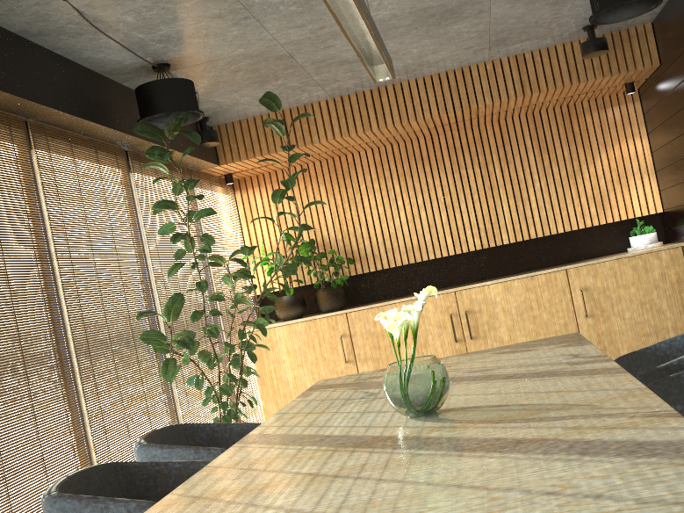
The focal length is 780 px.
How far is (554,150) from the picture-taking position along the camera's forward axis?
9.09 metres

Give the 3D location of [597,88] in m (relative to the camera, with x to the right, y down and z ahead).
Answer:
(2.72, -1.79, 8.20)

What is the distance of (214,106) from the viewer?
25.1 feet

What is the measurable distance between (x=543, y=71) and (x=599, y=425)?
20.0 feet

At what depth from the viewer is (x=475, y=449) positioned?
257cm

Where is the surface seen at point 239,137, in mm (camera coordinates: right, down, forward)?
(-1090, -1267, 8382)

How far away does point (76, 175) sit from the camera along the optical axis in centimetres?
587

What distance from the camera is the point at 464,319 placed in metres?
8.48

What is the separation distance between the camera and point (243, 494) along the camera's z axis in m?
2.63

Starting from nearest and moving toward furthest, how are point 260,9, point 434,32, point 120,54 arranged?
point 260,9, point 120,54, point 434,32

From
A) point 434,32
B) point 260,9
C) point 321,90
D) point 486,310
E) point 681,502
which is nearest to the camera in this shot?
point 681,502

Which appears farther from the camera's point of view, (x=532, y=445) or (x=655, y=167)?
(x=655, y=167)

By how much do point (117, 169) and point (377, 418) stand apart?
3.92 metres

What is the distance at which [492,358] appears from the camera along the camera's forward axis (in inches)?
185

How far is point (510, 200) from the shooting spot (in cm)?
898

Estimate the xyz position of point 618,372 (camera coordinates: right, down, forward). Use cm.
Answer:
(123, 51, 340)

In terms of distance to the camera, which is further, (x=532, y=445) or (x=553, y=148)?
(x=553, y=148)

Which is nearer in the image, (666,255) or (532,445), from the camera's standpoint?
(532,445)

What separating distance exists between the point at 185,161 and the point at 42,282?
9.25ft

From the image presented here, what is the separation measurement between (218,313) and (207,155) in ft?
6.64

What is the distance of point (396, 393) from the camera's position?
3281 millimetres

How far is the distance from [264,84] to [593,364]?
4485mm

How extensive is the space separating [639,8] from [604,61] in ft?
7.79
